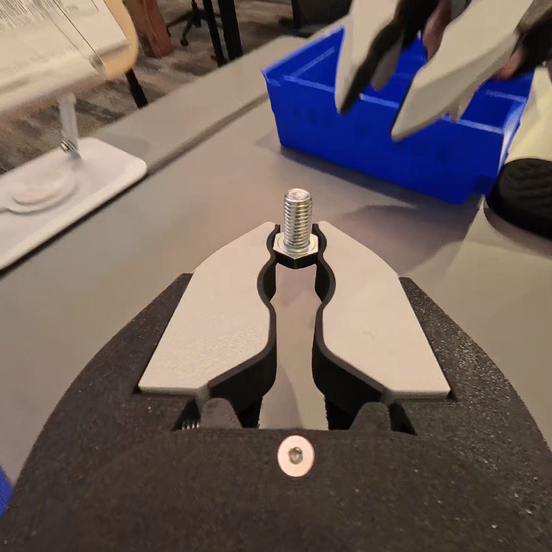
(1) I'd like the distance from the camera to the surface at (511, 245).
A: 90.3 centimetres
B: 51.8 centimetres
C: 29.7 centimetres
Solution: C
(2) hey which is further back, the surface at (525, 231) or the surface at (516, 422)
A: the surface at (525, 231)
B: the surface at (516, 422)
Solution: A
(3) How far into the scene is the surface at (0, 435), counting from the camera?
A: 5.7 centimetres
B: 12.0 centimetres
C: 52.8 centimetres
D: 25.2 centimetres
Solution: D
(4) Check whether the distance from the camera to the surface at (69, 284) exceeds 16 centimetres.
A: Yes
B: No
Solution: A
